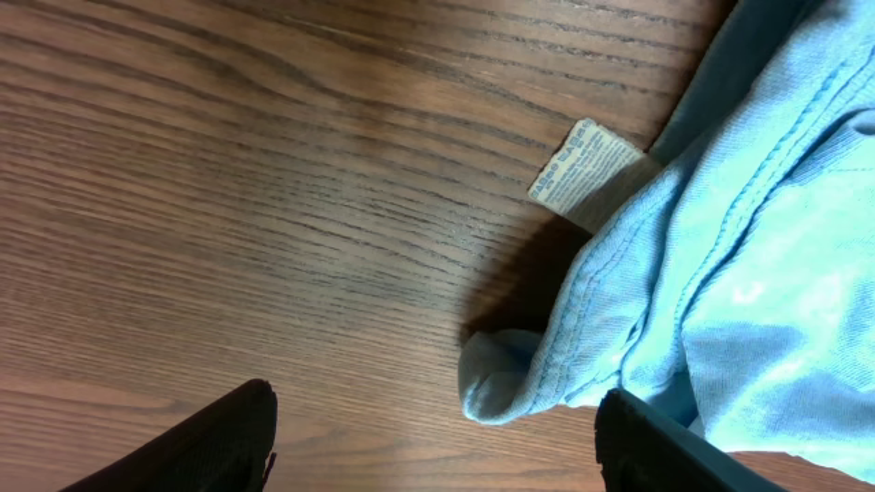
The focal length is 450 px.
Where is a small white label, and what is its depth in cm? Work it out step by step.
Position in the image: (599, 170)
Edge pixels: (567, 218), (624, 139)
Apparent size = sqrt((624 - 567)**2 + (218 - 139)**2) = 97 px
Real size ~ 2.7 cm
Distance = focal length * real size / apparent size = 450 * 2.7 / 97 = 12.5 cm
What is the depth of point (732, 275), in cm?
13.0
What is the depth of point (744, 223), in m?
0.12
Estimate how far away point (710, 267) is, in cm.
12.8
